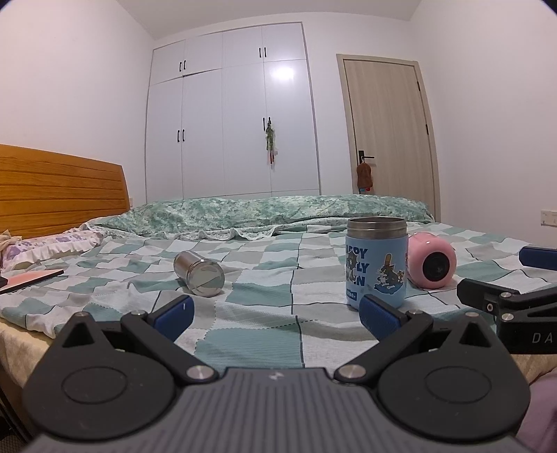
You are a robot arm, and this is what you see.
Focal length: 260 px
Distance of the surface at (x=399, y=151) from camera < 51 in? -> No.
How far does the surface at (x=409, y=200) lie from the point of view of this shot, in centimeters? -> The surface at (x=409, y=200) sits about 122 cm away.
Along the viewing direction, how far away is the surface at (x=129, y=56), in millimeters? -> It's roughly 1842 mm from the lens.
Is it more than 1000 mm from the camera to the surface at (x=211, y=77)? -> Yes.
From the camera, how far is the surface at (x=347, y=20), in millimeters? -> The surface at (x=347, y=20) sits about 2088 mm away.
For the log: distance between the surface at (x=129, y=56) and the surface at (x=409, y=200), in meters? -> 2.76 m
